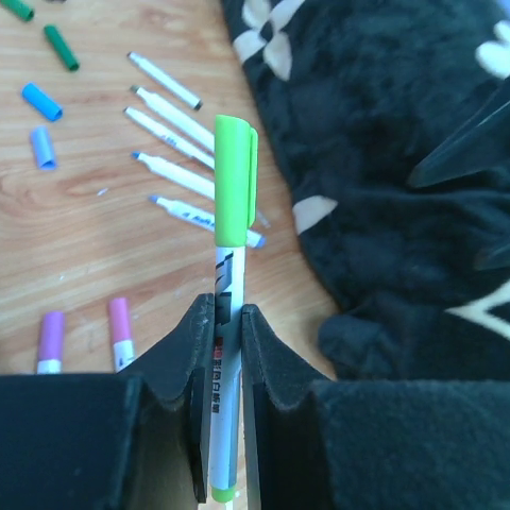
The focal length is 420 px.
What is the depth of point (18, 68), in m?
0.328
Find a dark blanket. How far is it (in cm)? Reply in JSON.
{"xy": [362, 84], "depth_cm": 38.5}
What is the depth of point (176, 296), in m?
0.319
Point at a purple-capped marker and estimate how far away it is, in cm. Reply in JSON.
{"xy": [50, 353], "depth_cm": 24.4}
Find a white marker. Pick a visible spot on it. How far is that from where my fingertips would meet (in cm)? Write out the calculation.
Where the fingertips would meet: at (228, 310), depth ≈ 14.9 cm
White marker: at (142, 63), depth ≈ 40.3 cm
Forward = object depth - fingertip depth = 40.3 - 14.9 = 25.4 cm
Right of the fingertips ≈ -8.5 cm
Down from the fingertips ≈ -20.9 cm
Straight-line distance = sqrt(forward^2 + right^2 + down^2) = sqrt(25.4^2 + (-8.5)^2 + (-20.9)^2) = 34.0 cm
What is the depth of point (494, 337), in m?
0.285
